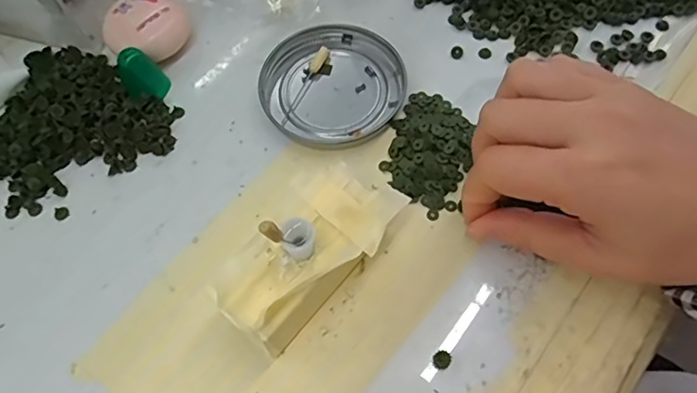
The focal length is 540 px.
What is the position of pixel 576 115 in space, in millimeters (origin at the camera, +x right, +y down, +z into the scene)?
(89, -31, 210)

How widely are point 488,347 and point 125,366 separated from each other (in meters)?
0.162

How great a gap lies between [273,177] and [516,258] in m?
0.128

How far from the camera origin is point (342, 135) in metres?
0.291

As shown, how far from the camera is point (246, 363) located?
0.242 metres

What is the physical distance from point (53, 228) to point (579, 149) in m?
0.250

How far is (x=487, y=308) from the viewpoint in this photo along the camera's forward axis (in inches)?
9.72

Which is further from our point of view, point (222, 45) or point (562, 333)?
point (222, 45)

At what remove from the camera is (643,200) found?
19.4 centimetres

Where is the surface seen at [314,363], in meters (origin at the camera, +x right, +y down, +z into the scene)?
(-0.015, 0.074, 0.241)

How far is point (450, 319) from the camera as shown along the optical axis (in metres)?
0.245

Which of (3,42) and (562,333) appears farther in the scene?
(3,42)

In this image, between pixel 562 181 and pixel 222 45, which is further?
pixel 222 45

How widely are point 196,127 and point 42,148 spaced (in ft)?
0.263

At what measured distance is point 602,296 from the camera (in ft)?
0.803

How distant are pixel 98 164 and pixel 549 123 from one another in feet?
0.746

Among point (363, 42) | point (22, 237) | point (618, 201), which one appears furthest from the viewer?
point (363, 42)

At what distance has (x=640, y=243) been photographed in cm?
20.3

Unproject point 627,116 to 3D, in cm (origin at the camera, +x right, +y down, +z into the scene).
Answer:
(10.4, -3.0, 20.2)

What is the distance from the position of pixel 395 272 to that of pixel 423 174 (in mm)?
53

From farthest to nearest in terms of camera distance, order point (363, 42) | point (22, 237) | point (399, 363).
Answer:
point (363, 42) > point (22, 237) > point (399, 363)

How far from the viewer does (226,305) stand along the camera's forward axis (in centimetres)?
22.0

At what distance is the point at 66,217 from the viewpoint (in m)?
0.279
